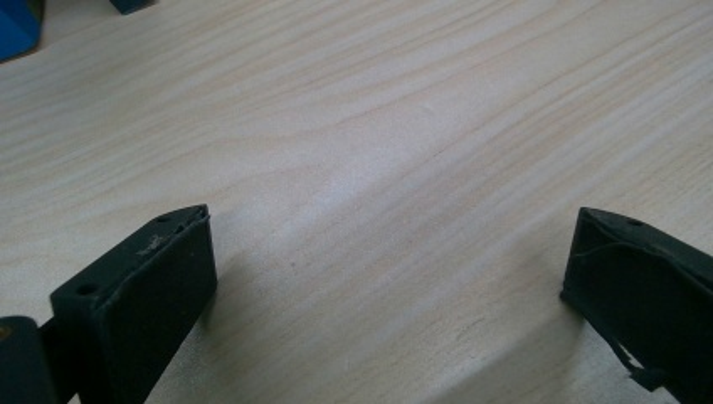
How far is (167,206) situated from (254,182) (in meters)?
0.027

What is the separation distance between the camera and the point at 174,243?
0.070 metres

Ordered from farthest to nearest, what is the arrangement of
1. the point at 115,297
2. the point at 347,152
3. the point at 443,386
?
the point at 347,152 > the point at 443,386 > the point at 115,297

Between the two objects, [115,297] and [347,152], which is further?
[347,152]

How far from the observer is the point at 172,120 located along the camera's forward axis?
0.402 ft

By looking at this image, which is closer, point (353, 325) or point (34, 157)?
point (353, 325)

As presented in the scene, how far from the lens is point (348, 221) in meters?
0.106

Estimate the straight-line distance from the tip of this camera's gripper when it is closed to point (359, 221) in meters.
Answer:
0.012

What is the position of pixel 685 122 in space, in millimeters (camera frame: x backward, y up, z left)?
(-120, 27, -109)

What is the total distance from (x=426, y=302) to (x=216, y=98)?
97mm

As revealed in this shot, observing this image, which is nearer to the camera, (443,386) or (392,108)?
(443,386)

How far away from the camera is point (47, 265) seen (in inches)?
3.98

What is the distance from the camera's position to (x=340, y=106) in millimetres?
125

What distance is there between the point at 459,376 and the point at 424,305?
0.018m

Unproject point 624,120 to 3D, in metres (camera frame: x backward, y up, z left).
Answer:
(-0.121, 0.027, -0.090)

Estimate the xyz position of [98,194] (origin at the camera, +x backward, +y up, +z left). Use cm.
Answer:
(-11.1, 0.2, 7.9)

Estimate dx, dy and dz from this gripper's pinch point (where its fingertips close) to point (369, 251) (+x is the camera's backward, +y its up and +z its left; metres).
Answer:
(0.012, -0.006, 0.006)

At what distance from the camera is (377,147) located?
0.384 ft

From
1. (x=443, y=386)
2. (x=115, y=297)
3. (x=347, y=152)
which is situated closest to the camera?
(x=115, y=297)

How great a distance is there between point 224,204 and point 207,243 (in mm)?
29

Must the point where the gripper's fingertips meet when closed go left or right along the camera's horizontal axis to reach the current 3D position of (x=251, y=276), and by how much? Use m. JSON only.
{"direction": "left", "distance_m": 0.038}

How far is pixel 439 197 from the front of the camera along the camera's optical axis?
10.9 centimetres

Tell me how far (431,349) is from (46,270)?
0.107 metres

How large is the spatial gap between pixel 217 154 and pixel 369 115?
0.167 feet

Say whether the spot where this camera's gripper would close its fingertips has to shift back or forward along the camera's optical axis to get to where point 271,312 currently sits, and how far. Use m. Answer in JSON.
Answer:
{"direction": "back", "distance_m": 0.019}

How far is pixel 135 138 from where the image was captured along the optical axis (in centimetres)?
11.9

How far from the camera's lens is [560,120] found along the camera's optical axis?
12.1cm
